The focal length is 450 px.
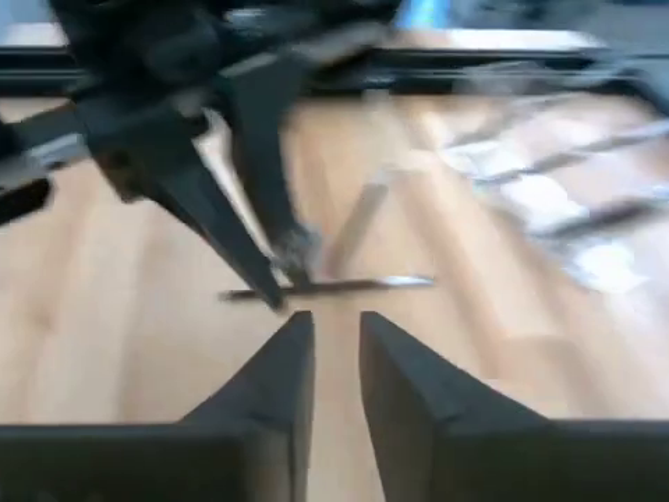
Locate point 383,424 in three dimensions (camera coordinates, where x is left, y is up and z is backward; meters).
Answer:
(-0.009, -0.032, -0.085)

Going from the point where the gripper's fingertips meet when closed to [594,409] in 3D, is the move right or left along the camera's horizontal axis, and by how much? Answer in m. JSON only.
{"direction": "right", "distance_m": 0.146}

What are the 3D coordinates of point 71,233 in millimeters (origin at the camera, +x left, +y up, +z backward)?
(188, 13, -308)

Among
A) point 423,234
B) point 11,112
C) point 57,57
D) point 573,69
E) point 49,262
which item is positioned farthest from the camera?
point 573,69

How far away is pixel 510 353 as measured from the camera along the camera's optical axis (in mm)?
286

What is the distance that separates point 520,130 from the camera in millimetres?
465

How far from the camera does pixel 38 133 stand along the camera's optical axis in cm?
13.0

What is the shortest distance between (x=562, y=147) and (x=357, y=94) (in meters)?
0.206

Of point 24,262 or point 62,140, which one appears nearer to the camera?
point 62,140

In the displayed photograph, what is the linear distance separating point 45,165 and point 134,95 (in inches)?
1.40

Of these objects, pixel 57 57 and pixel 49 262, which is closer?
pixel 49 262

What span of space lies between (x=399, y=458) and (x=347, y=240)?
262mm

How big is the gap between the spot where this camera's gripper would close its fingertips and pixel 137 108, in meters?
0.093

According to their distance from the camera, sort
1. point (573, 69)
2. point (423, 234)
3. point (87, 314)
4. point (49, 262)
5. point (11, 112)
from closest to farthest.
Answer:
point (87, 314)
point (49, 262)
point (423, 234)
point (11, 112)
point (573, 69)

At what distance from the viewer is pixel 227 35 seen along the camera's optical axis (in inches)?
5.80

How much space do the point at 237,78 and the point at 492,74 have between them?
462 mm

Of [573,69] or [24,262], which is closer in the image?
[24,262]

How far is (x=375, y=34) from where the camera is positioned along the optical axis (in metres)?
0.174

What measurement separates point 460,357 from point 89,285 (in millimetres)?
238

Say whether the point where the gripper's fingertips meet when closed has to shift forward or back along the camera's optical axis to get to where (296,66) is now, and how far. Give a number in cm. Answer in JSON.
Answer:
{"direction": "forward", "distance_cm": 5.1}

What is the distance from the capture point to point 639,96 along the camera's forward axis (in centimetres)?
54.3

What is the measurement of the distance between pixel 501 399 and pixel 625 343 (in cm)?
28.7

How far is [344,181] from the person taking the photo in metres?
0.382

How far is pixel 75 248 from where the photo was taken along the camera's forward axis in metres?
0.298

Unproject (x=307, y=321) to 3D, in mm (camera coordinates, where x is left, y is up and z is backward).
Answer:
(6, -15, -96)

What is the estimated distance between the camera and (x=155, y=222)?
32.5 centimetres

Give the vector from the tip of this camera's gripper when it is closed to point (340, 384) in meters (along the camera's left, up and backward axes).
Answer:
(-0.002, -0.056, -0.147)
